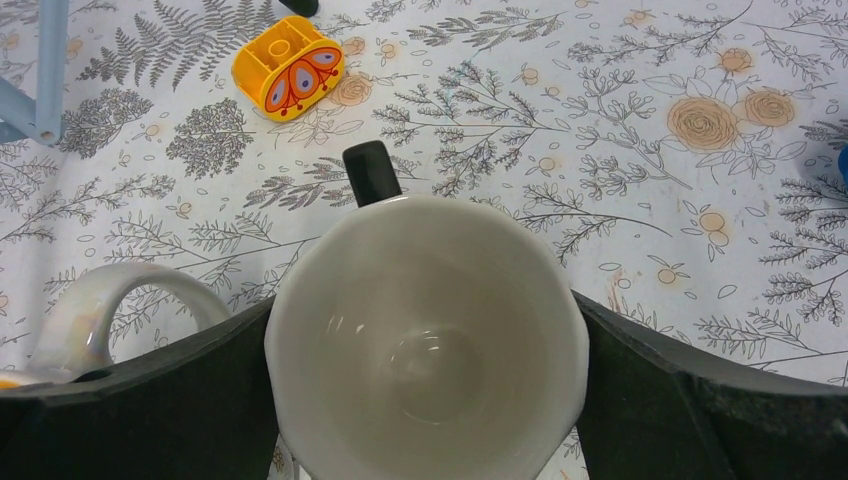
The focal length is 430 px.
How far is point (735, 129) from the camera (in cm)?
25.3
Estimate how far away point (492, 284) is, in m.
0.128
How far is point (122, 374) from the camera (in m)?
0.077
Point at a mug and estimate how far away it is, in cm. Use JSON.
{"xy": [428, 337], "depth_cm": 13.9}
